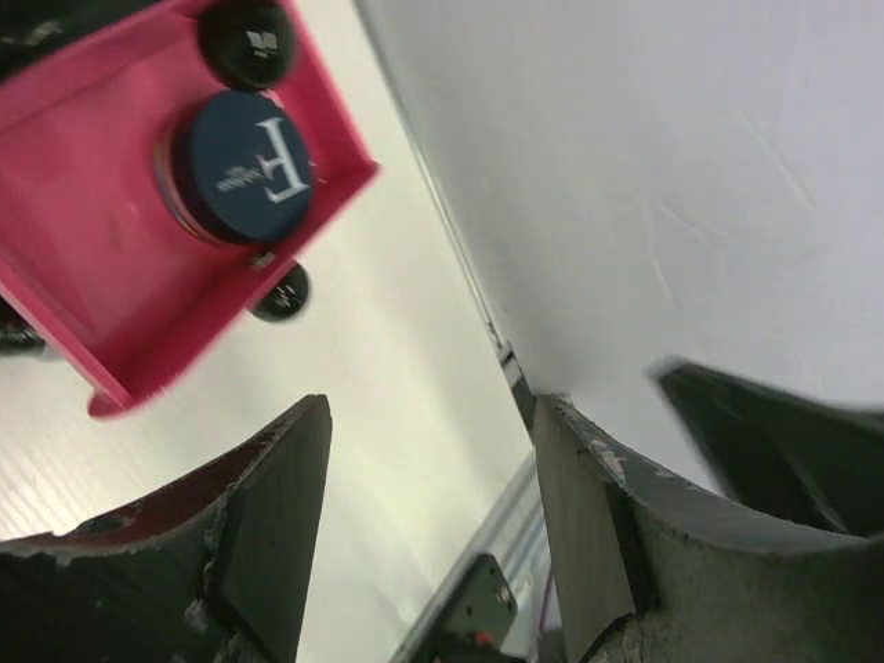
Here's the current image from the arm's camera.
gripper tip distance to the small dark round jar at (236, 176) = 14.8 centimeters.
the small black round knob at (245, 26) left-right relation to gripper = Left.
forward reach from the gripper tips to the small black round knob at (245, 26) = 9.9 centimeters.
